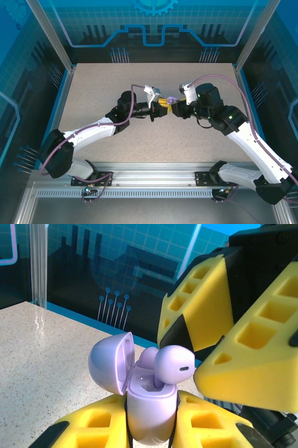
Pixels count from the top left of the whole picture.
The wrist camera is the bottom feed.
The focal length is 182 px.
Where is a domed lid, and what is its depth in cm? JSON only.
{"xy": [111, 364], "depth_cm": 7.3}
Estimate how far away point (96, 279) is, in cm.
65.2
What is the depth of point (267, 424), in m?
0.33
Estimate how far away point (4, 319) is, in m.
0.56
